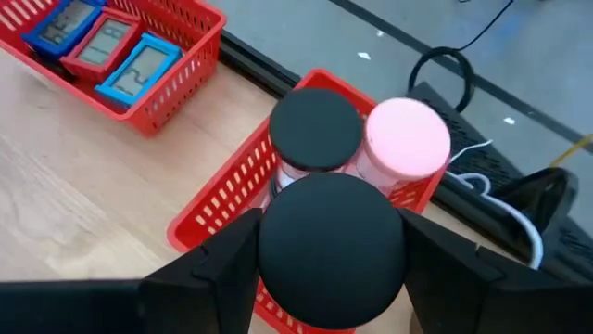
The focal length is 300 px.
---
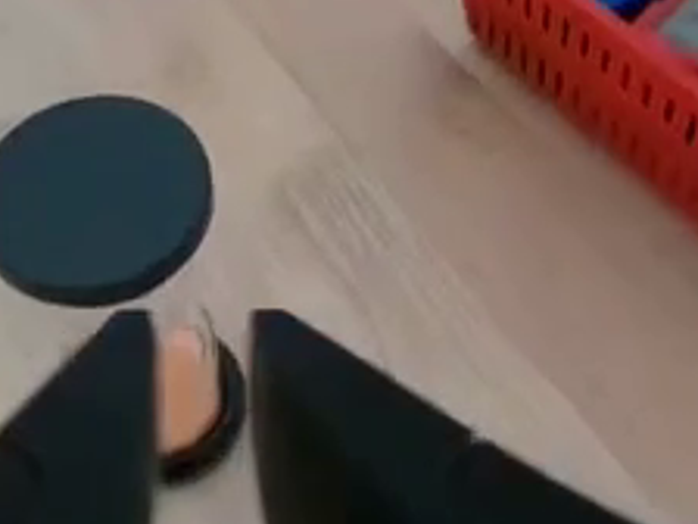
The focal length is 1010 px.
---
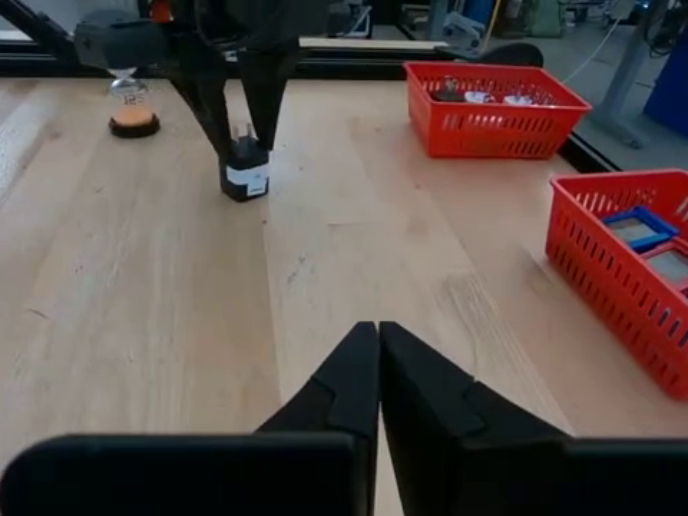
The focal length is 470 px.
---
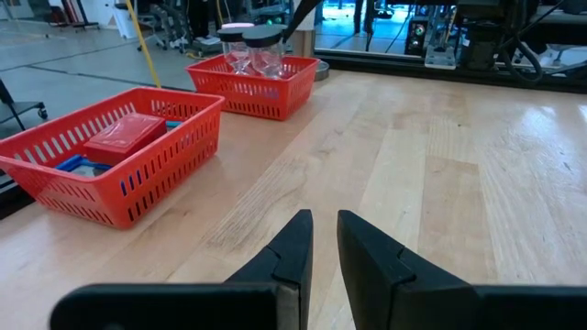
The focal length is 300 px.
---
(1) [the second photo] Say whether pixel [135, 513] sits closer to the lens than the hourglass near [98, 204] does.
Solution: yep
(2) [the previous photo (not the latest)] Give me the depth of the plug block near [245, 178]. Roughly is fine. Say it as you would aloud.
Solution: thirty-five centimetres
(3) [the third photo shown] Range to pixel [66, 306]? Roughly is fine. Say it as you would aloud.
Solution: twenty-six centimetres
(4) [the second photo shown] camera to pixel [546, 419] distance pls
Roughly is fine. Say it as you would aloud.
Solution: twenty-eight centimetres
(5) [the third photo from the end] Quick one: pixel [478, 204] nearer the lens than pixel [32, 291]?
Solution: nope
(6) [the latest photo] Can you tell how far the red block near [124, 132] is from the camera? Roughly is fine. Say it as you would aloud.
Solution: twenty-four centimetres
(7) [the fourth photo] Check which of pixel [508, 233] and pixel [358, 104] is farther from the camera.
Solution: pixel [358, 104]
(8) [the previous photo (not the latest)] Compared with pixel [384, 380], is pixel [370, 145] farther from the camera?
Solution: yep
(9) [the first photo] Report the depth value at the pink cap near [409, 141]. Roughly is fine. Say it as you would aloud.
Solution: sixteen centimetres
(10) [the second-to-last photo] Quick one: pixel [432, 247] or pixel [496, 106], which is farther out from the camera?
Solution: pixel [496, 106]
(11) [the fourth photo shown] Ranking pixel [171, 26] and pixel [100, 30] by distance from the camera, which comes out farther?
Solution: pixel [100, 30]
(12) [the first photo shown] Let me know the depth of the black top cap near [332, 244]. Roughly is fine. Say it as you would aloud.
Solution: nine centimetres
